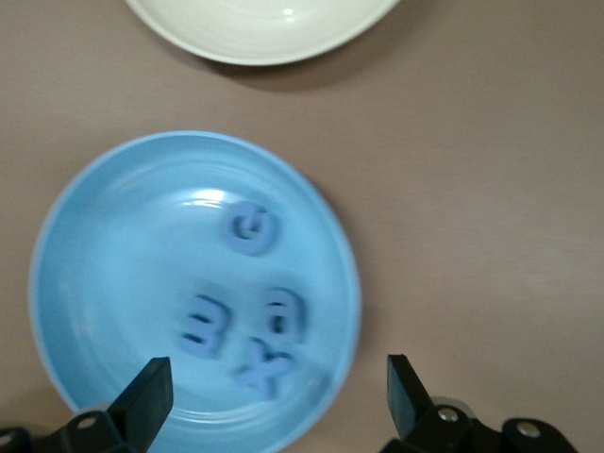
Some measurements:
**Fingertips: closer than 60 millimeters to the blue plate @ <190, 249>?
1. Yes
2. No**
2. No

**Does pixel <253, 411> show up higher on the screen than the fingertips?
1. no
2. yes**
1. no

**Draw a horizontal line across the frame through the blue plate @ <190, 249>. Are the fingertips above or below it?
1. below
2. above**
1. below

